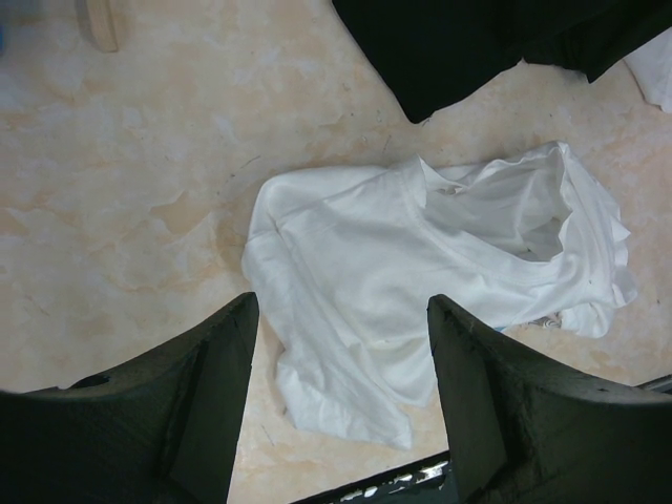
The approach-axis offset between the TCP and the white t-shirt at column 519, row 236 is 15 centimeters.
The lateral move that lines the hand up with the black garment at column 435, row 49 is 8 centimeters to the right.
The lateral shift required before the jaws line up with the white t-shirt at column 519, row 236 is 14 centimeters to the right.
